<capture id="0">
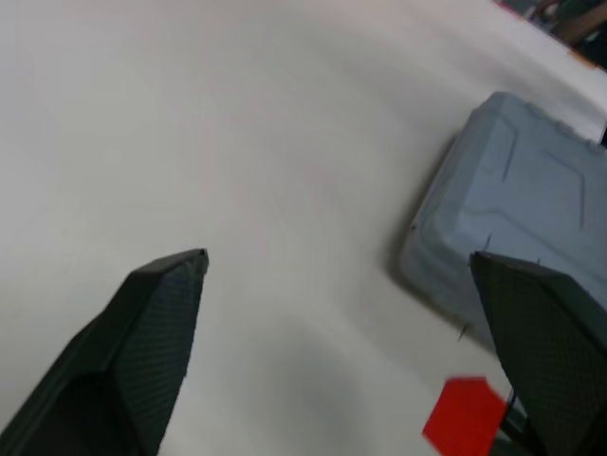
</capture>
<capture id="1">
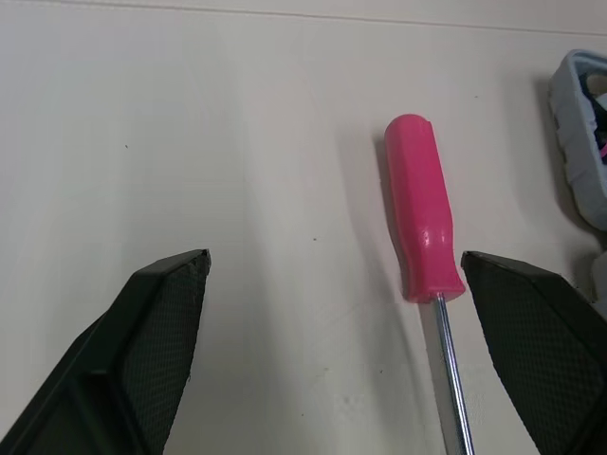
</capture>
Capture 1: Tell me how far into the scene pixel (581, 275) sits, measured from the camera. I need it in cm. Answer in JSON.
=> {"estimate_cm": 16.2}
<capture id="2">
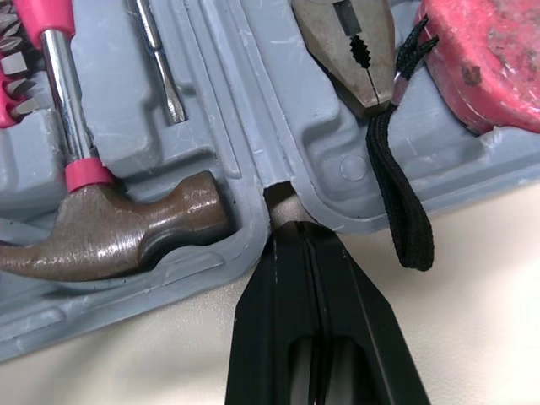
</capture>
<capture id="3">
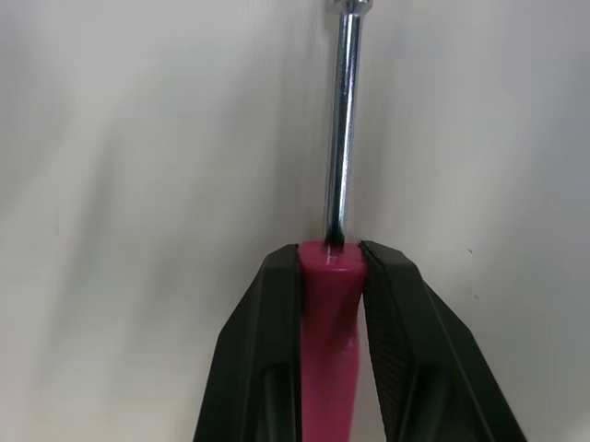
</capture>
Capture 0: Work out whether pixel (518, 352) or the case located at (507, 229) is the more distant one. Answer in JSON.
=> {"estimate": "case located at (507, 229)"}
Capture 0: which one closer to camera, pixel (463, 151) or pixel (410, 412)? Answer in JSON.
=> {"estimate": "pixel (410, 412)"}
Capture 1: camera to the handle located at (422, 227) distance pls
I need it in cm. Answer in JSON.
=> {"estimate_cm": 15.0}
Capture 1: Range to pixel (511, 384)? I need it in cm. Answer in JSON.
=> {"estimate_cm": 7.9}
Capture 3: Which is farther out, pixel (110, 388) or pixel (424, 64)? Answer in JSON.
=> {"estimate": "pixel (110, 388)"}
